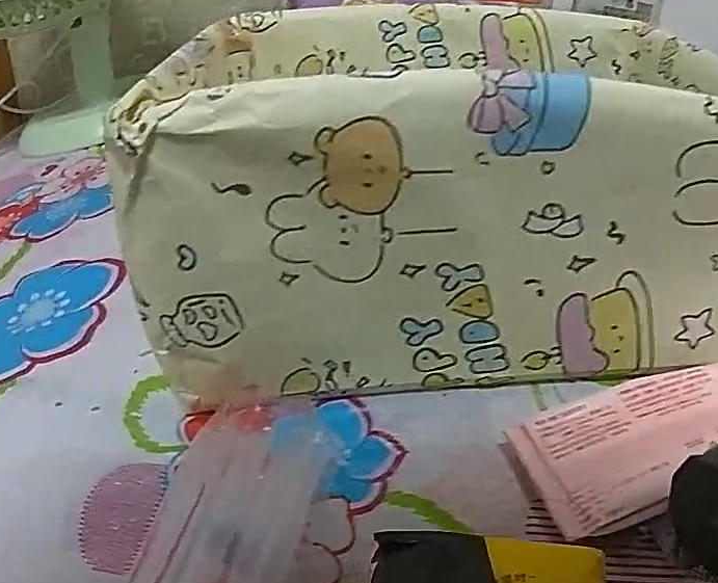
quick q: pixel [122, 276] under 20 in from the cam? Yes
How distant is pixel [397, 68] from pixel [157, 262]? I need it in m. The distance is about 0.163 m.
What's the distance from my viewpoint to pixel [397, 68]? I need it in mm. I'd say 276 mm.
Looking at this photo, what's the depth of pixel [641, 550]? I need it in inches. The depth is 5.5 in.
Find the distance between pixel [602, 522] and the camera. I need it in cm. Approximately 13.9 cm.
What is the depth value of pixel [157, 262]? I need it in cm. Depth: 15.8 cm.
